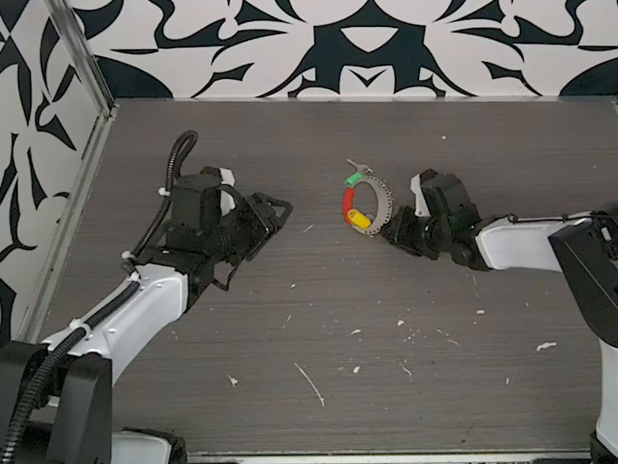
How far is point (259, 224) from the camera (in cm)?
78.4
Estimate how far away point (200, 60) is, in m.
1.195
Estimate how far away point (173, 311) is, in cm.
61.9
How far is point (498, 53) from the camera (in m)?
1.191
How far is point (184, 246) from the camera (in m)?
0.697
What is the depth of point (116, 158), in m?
1.181
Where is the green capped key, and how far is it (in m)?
(352, 179), 1.093 m
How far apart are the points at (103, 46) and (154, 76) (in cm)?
12.1
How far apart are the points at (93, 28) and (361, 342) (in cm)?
81.0
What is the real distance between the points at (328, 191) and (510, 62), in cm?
49.6
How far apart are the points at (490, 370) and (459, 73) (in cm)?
63.6
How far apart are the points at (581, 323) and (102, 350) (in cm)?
58.8
